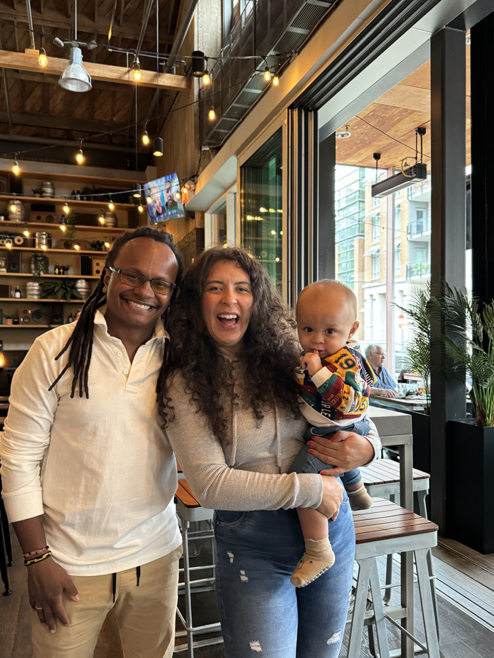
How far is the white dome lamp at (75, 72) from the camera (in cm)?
420.7
